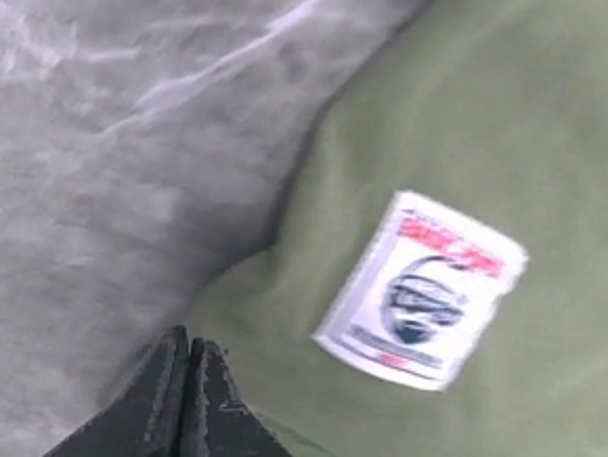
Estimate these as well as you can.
From the camera's point of view, is pixel (156,437) more than 14 cm away? Answer yes or no.

no

Of pixel (569,120) and pixel (518,437), is the latter farther from the camera? Answer yes or no.

yes

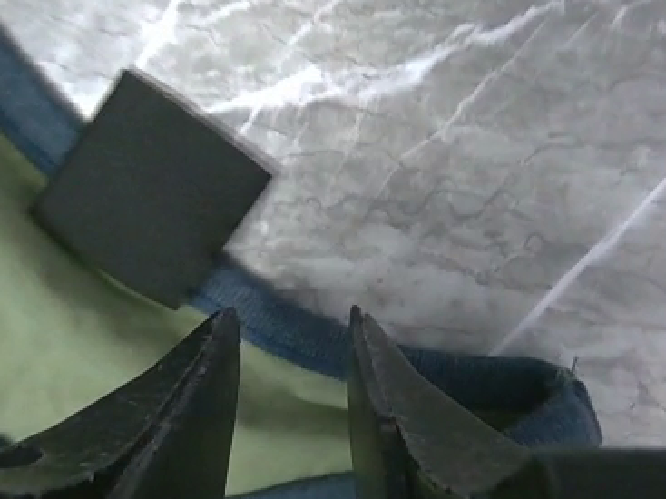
From the camera's point of view, is pixel (35,401) more than 26 cm away? Answer yes or no.

no

